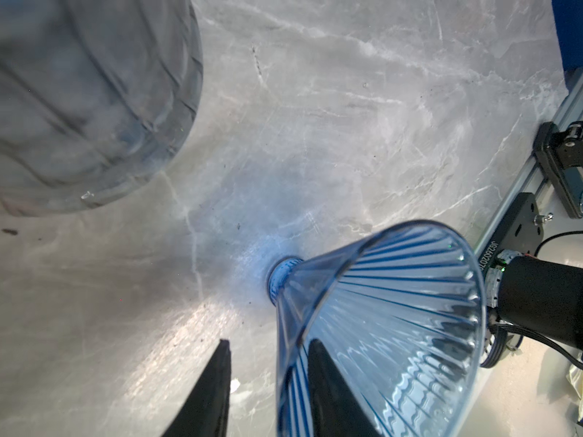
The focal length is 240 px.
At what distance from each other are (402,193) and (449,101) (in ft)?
0.29

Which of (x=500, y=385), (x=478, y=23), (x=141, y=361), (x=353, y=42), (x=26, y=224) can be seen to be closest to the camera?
(x=26, y=224)

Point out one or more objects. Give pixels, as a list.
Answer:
- blue cup (403, 321)

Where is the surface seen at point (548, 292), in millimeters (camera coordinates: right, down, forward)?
(214, 58, 226)

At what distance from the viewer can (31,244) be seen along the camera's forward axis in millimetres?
90

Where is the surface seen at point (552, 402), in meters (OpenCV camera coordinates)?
(0.398, 0.263, 0.418)

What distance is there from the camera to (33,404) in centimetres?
9.6

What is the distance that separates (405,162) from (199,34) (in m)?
0.16

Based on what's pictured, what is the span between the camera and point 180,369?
0.413 feet

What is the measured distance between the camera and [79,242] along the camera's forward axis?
0.10 metres

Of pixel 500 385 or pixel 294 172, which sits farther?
pixel 500 385

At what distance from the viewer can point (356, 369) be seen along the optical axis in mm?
123

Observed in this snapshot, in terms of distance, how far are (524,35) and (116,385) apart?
43.0 centimetres

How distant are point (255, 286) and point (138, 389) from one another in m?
0.07

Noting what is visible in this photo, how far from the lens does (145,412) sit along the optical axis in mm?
119

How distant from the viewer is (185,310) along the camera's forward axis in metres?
0.12

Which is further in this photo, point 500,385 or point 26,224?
point 500,385

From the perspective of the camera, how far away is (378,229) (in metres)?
0.19
